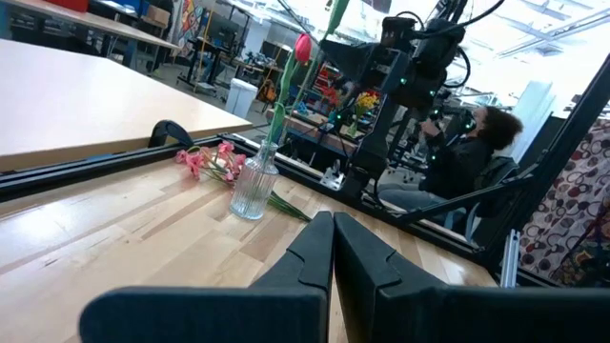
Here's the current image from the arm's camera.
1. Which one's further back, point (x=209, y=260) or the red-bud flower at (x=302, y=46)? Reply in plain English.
The more distant is the red-bud flower at (x=302, y=46).
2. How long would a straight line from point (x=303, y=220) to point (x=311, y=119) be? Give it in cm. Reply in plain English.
Around 155.9 centimeters, point to point.
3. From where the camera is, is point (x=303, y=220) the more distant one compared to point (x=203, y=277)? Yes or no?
Yes
